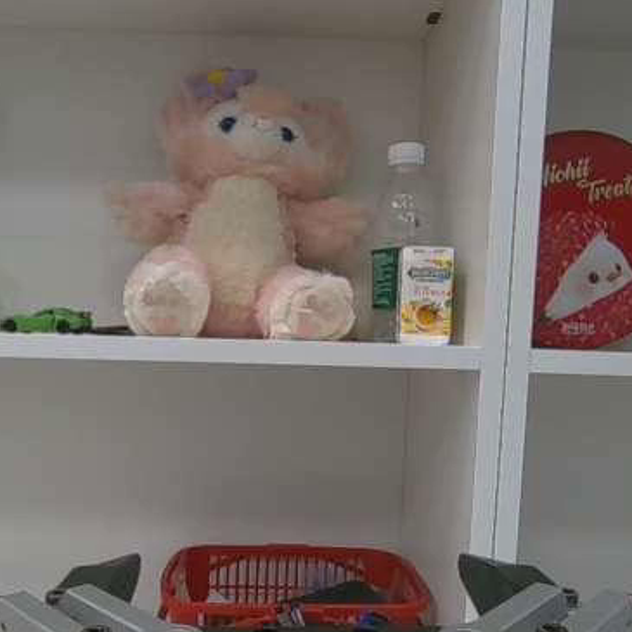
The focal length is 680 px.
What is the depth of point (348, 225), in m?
0.639
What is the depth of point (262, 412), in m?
0.760
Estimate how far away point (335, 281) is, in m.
0.532
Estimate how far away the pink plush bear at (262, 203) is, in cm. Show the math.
Real size: about 22.9 cm
Edges: (111, 200), (357, 206)
Size in the image = sqrt((357 - 111)^2 + (206 - 200)^2) = 246 px
Distance from the camera = focal length * real size / size in the image = 680 * 22.9 / 246 = 63.3 cm
